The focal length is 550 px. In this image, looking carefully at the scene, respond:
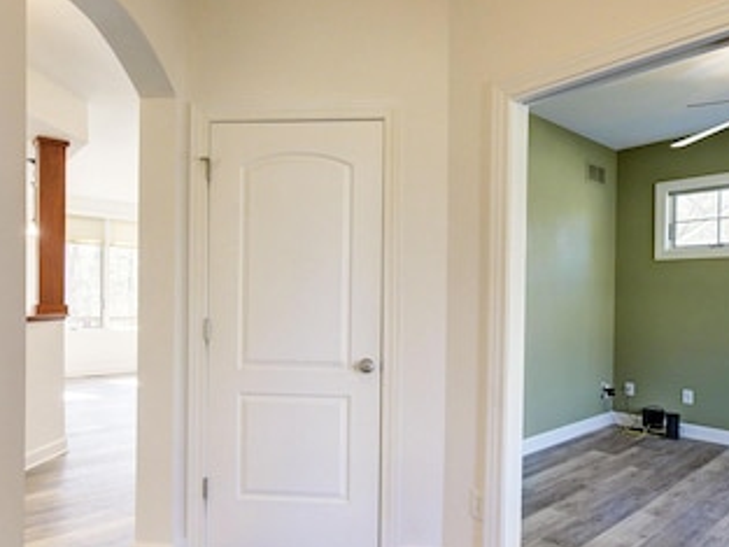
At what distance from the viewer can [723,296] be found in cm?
455

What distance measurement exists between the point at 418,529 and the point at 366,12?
2249 millimetres

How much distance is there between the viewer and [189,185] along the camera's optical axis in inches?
94.7

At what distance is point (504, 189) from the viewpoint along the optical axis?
215 cm

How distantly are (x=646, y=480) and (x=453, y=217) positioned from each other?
2.49m

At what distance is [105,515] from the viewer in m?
2.83

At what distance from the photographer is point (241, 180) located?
2424mm

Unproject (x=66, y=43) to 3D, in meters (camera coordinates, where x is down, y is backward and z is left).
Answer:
(-1.32, -3.23, 1.73)

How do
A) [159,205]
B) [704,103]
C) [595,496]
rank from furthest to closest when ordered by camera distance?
[704,103]
[595,496]
[159,205]

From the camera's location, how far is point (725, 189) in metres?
4.62

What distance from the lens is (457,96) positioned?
2377mm

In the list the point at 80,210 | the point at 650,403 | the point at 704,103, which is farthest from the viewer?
the point at 80,210

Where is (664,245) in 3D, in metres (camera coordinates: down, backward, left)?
(-0.22, -4.90, -2.62)

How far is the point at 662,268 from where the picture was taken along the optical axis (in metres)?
4.91

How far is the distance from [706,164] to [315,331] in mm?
4004

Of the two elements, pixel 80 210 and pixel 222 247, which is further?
pixel 80 210

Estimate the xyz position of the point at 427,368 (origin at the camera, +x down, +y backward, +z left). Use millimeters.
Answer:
(422, -2352, -266)

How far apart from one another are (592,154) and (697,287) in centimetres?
144

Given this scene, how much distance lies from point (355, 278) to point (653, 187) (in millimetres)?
3751

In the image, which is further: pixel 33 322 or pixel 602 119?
pixel 602 119

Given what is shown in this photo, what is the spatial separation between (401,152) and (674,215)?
140 inches

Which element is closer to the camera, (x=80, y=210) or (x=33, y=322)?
(x=33, y=322)

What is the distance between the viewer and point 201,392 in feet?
7.81
